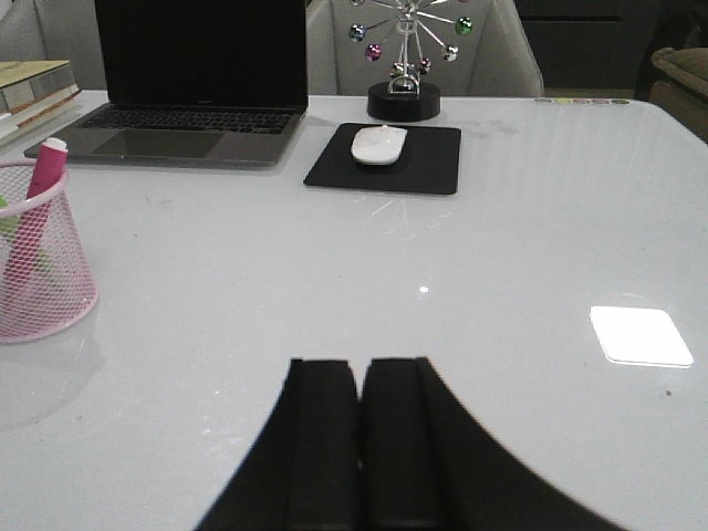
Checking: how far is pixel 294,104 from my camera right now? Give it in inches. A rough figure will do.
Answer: 31 in
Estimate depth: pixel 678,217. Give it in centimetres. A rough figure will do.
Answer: 52 cm
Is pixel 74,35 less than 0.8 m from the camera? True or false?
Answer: False
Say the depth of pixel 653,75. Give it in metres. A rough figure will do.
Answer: 1.66 m
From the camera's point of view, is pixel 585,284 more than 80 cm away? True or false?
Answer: False
